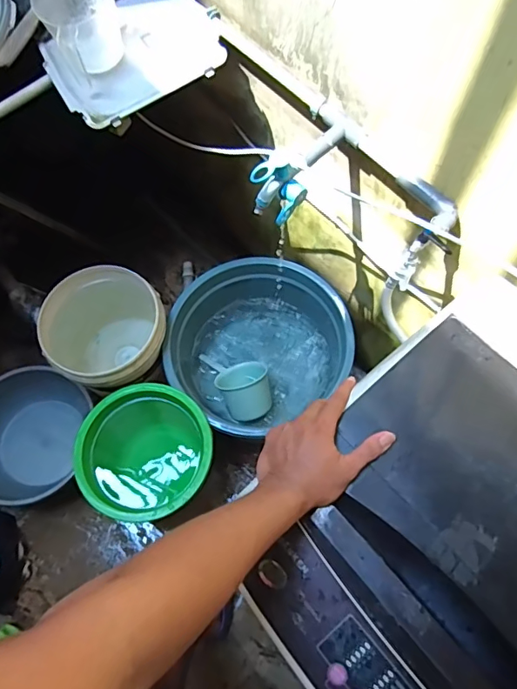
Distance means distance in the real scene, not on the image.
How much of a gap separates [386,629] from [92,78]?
96.9 cm

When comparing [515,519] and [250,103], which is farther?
[250,103]

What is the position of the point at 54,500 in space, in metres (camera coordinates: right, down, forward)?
(-0.570, 0.436, 1.353)

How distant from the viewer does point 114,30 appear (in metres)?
0.920

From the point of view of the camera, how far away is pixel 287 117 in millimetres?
991

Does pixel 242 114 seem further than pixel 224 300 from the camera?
No

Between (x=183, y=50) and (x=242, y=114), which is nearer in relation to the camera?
(x=183, y=50)

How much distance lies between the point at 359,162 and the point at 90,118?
1.636 feet

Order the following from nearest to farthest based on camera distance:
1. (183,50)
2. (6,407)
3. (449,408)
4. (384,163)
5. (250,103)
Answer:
(449,408) → (384,163) → (183,50) → (250,103) → (6,407)

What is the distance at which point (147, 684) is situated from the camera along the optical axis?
0.287 metres

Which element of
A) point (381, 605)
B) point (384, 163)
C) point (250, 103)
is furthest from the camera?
point (250, 103)

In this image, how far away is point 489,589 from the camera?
0.486 meters

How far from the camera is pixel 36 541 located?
1.324m

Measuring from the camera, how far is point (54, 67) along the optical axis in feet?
3.061

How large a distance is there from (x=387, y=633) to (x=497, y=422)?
0.826ft

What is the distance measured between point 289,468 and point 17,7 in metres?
1.027

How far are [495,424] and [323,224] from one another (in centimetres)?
72.7

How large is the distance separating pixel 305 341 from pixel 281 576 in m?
0.929

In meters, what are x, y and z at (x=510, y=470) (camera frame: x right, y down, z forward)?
(0.271, 0.136, 0.523)

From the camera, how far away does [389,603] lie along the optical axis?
49.3 cm

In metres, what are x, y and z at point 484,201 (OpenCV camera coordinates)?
(0.339, -0.215, 0.728)

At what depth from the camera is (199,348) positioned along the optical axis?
4.654 ft

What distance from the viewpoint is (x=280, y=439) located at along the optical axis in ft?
1.773
